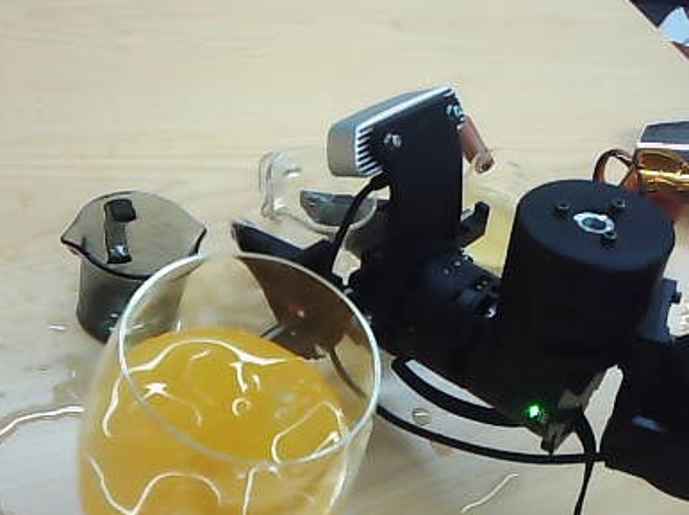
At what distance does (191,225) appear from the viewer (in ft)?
1.37

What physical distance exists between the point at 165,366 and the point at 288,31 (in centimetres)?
49.3

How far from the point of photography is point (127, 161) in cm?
51.8

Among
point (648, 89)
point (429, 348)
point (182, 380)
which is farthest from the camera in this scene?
point (648, 89)

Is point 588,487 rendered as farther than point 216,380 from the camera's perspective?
Yes

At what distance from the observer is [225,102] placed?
588 mm

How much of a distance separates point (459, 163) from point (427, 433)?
0.483 feet

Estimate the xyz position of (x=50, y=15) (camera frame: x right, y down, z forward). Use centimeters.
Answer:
(-21.0, -17.3, 59.6)

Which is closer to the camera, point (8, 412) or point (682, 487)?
point (682, 487)

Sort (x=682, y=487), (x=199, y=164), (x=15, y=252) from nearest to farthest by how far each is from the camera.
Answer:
(x=682, y=487), (x=15, y=252), (x=199, y=164)

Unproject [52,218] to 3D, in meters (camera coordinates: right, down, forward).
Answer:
(-0.166, -0.022, 0.468)

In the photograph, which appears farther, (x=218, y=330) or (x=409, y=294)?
(x=409, y=294)

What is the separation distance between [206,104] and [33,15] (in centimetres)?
13.9

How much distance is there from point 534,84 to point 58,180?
1.429 feet

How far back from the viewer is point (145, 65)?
1.936ft

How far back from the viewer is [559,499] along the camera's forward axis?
1.427 ft

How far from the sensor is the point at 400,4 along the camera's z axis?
2.507ft

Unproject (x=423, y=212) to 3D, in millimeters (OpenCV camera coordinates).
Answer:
(37, -21, 376)

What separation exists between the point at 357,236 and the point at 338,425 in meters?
0.17

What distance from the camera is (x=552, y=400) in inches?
13.57

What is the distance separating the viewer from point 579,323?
31.4 cm

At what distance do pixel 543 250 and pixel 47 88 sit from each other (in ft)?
1.23

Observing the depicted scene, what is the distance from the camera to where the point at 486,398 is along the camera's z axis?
0.36 metres
